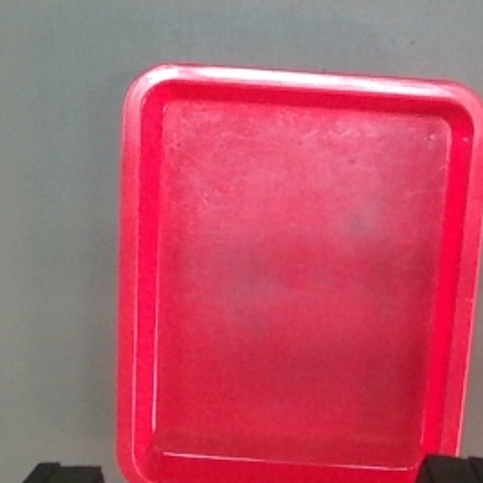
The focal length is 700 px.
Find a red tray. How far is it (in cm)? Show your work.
Location: (301, 217)
Endpoints: (121, 278), (473, 300)
Apparent size = √((473 - 121)² + (300 - 278)²) = 353 px
True size ≈ 26.1 cm
Depth = focal length × true size / apparent size = 700 × 26.1 / 353 = 51.8 cm
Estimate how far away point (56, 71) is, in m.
0.52
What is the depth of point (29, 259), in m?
0.55
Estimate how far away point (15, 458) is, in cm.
57.5
